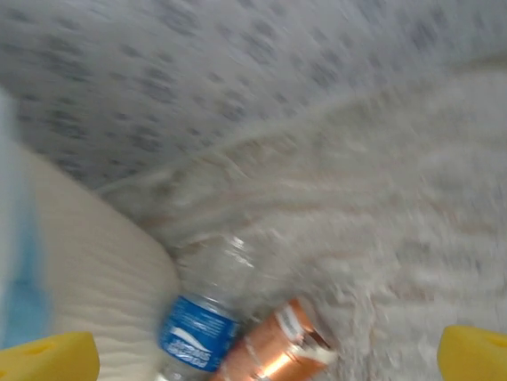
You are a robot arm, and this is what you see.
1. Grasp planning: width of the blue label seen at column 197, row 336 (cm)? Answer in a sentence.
It measures about 6.0cm.
